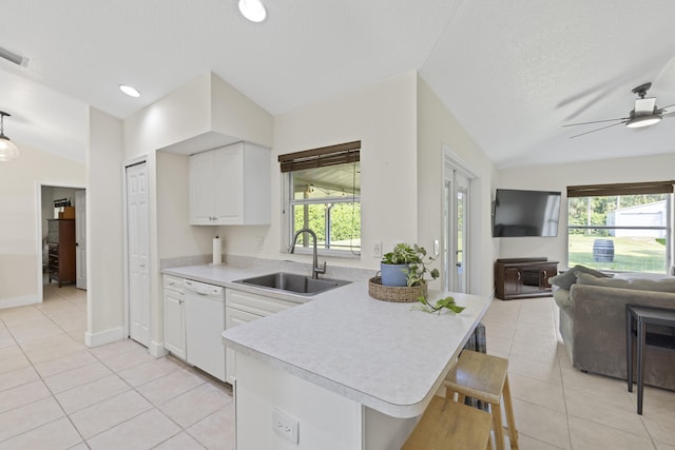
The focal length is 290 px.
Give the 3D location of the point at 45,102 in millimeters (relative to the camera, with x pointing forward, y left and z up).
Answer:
(3100, 3108, 1304)

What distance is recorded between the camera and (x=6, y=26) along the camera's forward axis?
2.01 meters

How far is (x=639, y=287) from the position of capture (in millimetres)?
2398

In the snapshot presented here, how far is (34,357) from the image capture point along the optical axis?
2.88 m

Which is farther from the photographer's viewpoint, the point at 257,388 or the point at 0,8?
the point at 0,8

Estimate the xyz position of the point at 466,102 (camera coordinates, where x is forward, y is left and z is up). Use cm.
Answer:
(263, -117, 111)

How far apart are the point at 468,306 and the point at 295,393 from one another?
40.4 inches

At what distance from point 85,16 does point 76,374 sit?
2836 millimetres

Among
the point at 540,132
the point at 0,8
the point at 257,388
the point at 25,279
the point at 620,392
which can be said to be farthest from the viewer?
the point at 25,279

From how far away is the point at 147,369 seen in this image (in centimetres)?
263

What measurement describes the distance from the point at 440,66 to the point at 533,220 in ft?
14.5

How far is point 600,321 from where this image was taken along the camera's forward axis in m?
2.49

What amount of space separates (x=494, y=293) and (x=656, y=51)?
3.84m

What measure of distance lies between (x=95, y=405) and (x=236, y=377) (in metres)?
1.84

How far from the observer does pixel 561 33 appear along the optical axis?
1.90 metres

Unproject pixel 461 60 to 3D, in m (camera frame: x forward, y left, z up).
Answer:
(2.02, -0.86, 1.14)

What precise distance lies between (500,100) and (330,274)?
2240mm

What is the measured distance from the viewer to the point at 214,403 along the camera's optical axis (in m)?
2.15

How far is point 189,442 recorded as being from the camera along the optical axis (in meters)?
1.77

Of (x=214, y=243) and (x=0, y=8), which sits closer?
(x=0, y=8)

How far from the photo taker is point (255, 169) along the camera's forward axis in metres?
2.71

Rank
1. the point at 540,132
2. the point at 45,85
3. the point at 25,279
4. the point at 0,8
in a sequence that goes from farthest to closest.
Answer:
1. the point at 25,279
2. the point at 540,132
3. the point at 45,85
4. the point at 0,8

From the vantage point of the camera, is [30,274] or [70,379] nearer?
[70,379]
